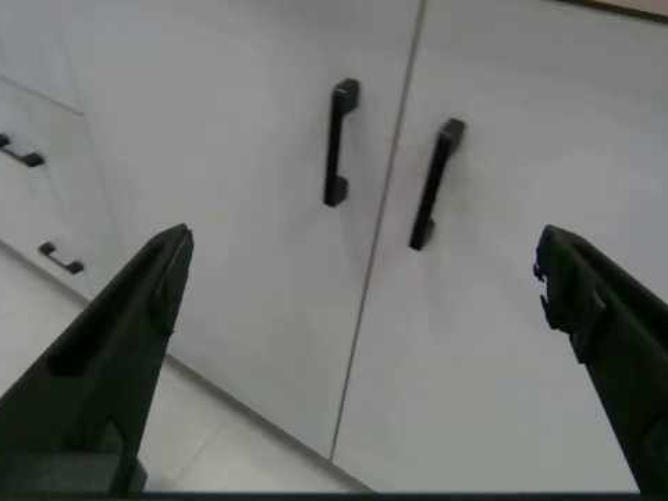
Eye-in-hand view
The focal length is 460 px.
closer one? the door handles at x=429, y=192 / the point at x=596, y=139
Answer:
point at x=596, y=139
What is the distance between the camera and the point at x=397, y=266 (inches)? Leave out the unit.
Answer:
14.9
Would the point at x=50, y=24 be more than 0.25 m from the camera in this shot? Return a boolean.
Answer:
true
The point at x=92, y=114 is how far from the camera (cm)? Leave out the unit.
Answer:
51.4
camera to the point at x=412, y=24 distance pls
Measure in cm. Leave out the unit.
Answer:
26.8
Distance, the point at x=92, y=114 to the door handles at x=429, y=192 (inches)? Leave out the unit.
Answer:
16.5
